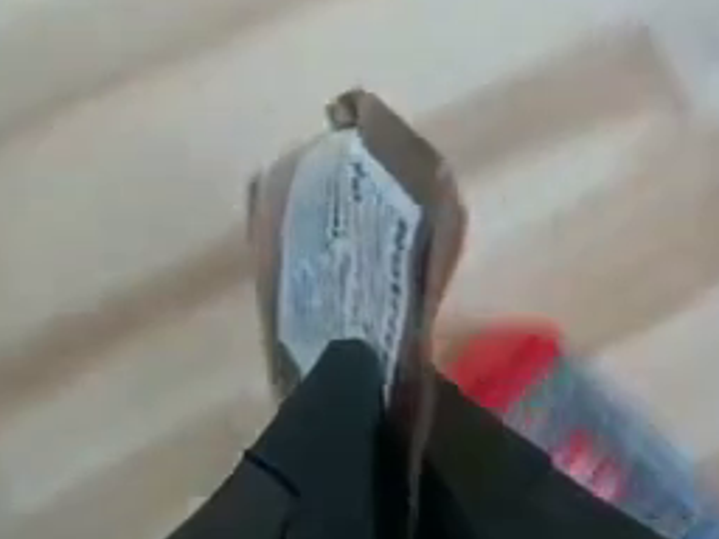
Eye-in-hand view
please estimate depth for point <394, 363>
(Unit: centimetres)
9.5
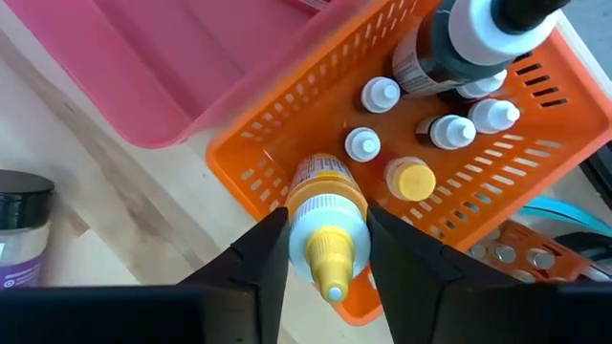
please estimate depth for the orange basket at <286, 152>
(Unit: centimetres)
19.5
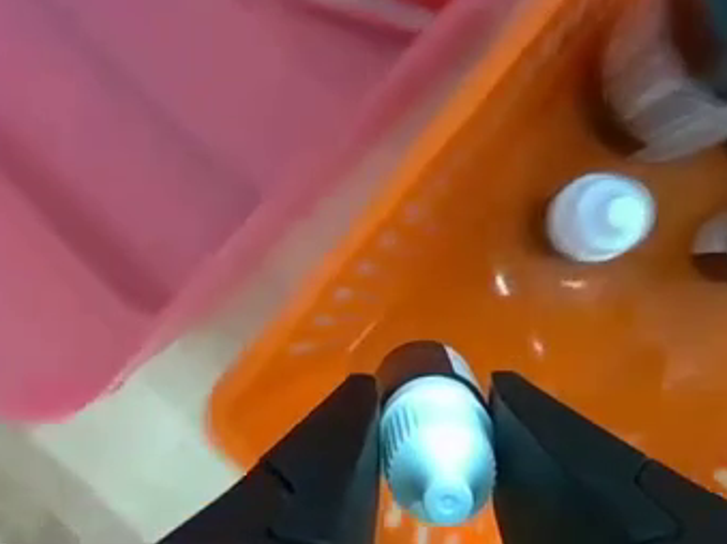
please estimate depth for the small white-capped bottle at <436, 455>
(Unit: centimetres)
8.8
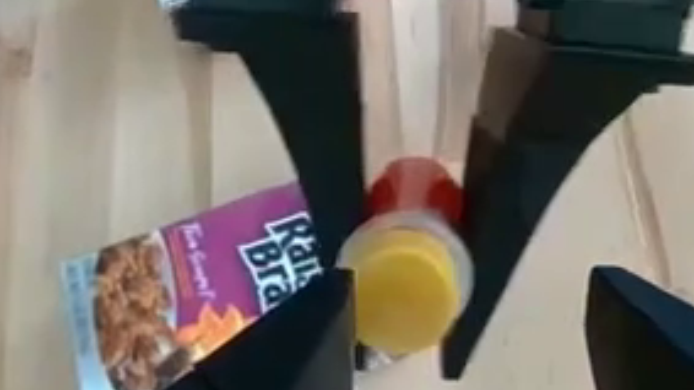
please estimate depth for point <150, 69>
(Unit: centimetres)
38.8
